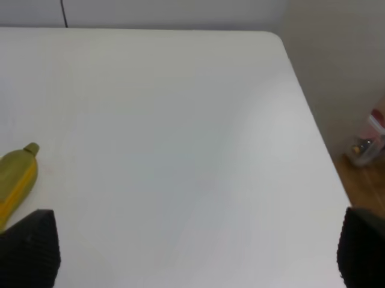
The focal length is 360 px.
Question: Which way must you shift to be aligned with the cob located at (15, 180): left or right?
Answer: Left.

Question: How much more forward travel do the fingers need to be level with the cob located at (15, 180)?
Answer: 10.3 inches.

